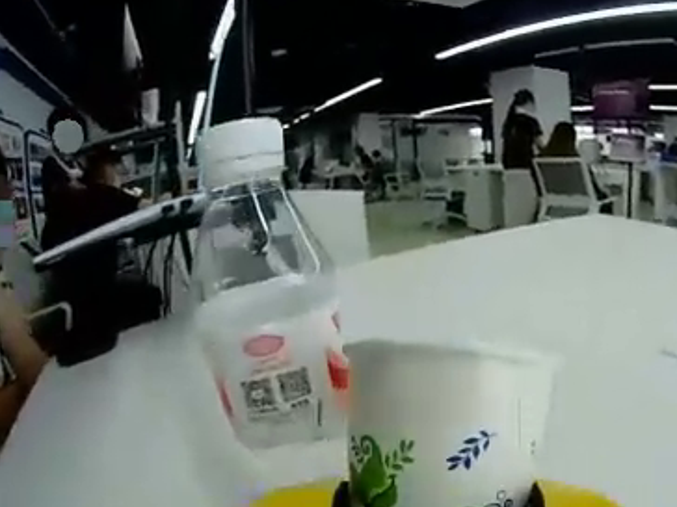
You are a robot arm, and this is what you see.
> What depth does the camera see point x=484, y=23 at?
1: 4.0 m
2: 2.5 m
1
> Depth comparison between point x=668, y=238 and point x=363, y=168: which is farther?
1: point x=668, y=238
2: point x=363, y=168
2
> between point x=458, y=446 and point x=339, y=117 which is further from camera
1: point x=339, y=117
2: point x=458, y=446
1
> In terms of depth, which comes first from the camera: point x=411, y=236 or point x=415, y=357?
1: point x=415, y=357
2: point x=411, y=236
1
